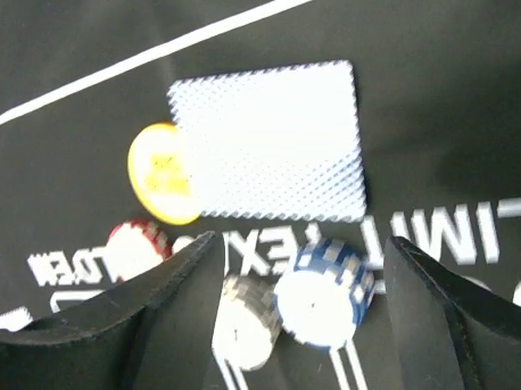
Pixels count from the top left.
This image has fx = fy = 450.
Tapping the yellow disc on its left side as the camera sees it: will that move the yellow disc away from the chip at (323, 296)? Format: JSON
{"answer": "no"}
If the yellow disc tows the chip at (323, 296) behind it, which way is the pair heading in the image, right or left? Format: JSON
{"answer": "left"}
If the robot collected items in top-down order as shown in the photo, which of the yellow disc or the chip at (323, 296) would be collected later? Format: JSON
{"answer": "the chip"}
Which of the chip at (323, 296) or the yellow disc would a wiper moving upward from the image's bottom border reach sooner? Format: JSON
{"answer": "the chip"}
